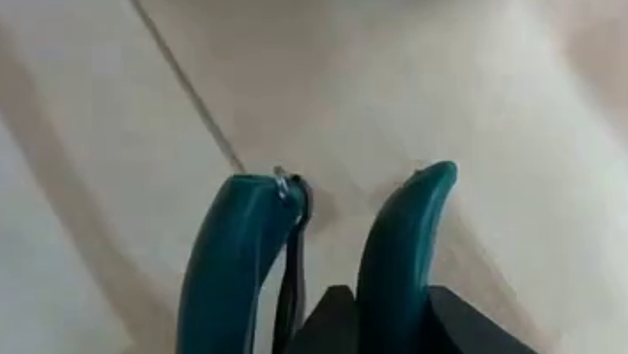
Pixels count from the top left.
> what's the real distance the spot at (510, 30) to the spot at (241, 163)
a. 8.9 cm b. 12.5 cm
a
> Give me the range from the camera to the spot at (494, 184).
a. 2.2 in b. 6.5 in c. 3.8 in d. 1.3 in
b
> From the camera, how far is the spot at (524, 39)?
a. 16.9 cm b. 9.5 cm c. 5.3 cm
a
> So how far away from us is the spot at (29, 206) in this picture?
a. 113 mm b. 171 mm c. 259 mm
b
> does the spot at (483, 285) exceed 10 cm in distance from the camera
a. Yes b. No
a
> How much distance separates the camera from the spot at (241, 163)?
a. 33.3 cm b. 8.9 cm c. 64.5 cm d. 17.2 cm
d
